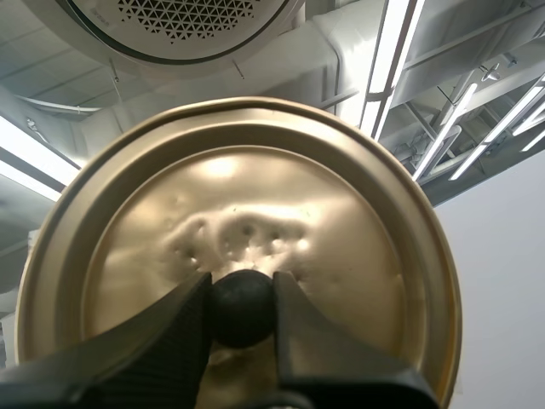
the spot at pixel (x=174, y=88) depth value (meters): 1.83
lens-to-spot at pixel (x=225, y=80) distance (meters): 1.77
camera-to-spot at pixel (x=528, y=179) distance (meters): 0.49
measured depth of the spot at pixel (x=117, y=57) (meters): 1.05
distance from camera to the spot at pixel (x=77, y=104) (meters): 2.03
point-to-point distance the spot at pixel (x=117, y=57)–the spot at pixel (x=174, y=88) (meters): 0.80
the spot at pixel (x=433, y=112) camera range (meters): 3.13
